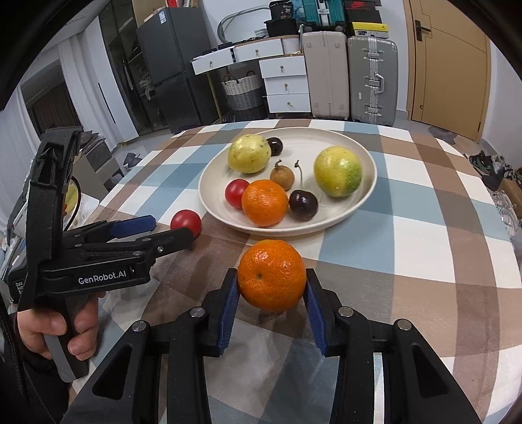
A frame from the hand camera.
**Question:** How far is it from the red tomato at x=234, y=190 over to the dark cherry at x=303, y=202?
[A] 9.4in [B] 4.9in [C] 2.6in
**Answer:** [C]

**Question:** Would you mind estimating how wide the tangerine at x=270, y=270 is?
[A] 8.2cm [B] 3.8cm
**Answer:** [B]

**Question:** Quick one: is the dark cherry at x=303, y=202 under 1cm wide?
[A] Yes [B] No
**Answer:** [B]

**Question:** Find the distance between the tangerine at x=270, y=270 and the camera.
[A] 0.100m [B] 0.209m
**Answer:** [A]

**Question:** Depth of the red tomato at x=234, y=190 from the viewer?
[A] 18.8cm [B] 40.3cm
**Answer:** [A]

